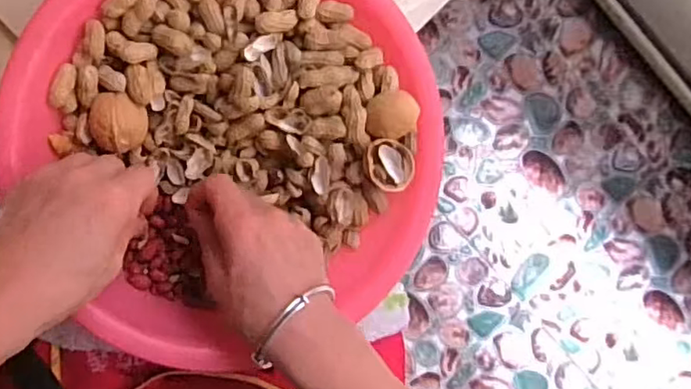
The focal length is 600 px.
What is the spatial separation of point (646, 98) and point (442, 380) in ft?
1.78

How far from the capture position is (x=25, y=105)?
31.9 cm

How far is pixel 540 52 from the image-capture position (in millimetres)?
999

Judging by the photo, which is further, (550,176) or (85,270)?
(550,176)

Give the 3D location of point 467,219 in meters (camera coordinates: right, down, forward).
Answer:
(0.173, 0.035, 0.969)

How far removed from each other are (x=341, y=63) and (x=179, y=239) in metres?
0.16

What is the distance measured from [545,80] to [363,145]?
2.281 ft

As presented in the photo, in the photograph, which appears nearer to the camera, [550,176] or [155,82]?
[155,82]

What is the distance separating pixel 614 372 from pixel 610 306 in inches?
4.05

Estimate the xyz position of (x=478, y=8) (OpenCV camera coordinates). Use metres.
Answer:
(0.192, -0.284, 0.960)

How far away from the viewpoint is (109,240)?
0.29 metres

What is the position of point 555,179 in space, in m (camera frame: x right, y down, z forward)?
(0.309, -0.026, 1.016)

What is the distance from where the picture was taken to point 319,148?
38.9 centimetres

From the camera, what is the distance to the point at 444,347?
97.2 cm

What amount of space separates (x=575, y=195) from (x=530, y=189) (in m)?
0.08

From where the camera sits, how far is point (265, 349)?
1.069ft

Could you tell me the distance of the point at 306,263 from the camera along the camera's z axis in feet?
1.15

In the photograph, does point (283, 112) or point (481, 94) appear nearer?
point (283, 112)

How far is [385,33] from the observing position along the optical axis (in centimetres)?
38.9

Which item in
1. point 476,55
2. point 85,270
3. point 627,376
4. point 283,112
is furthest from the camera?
point 627,376

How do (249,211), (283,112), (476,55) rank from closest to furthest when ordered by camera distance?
1. (249,211)
2. (283,112)
3. (476,55)

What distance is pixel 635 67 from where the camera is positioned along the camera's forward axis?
1.05m

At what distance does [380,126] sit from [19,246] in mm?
223
